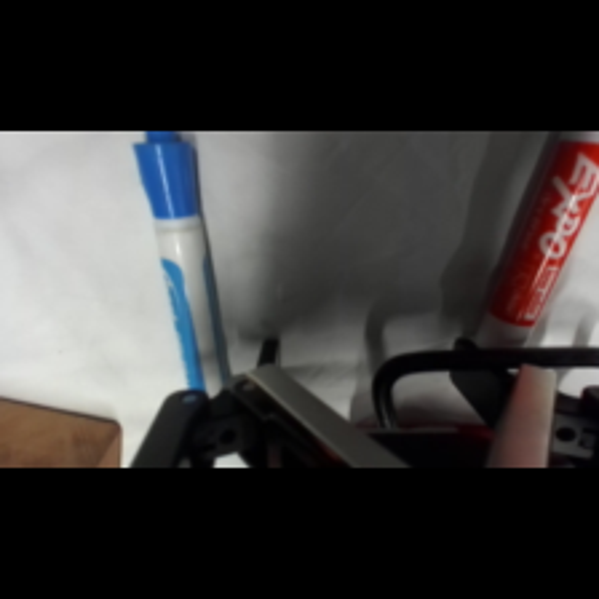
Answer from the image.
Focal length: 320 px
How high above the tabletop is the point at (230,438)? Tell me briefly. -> The point at (230,438) is 2.2 in above the tabletop.
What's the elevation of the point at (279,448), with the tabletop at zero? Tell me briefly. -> Measured up from the tabletop, the point at (279,448) is at 2.6 in.
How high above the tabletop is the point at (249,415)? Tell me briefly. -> The point at (249,415) is 2.1 in above the tabletop.
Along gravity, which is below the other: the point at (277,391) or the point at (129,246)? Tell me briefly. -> The one that's lower is the point at (129,246).
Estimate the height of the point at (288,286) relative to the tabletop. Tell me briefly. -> The point at (288,286) is 0.0 in above the tabletop.
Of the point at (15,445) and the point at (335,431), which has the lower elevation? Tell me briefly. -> The one that's lower is the point at (15,445).
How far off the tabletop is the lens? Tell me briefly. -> The lens's height over the tabletop is 5.1 in.
